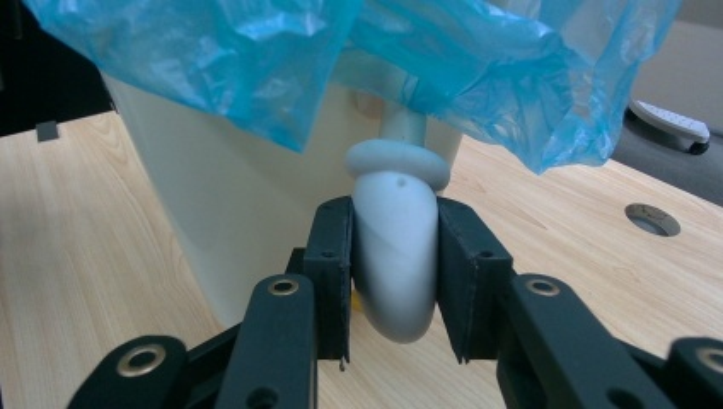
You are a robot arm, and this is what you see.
Of pixel [476, 339] and pixel [618, 285], the one in front from the camera's view is pixel [476, 339].
Of pixel [394, 351] and the matching white handle at pixel [396, 256], the one in front from the camera's view is the matching white handle at pixel [396, 256].
Of pixel [372, 278] and pixel [161, 244], the one in front from the camera's view is pixel [372, 278].
The estimated depth of pixel [466, 334] from the camera is 0.079 m.
The segment joining the matching white handle at pixel [396, 256] and pixel [161, 244] has a length of 0.297 m.
From the viewpoint of this photo, pixel [420, 305] is 0.090 m away.
The distance separating pixel [618, 285] and pixel [476, 339] is roughly 0.304 m.
A string stretched from pixel [394, 351] to pixel [420, 305] would measure 0.184 m.
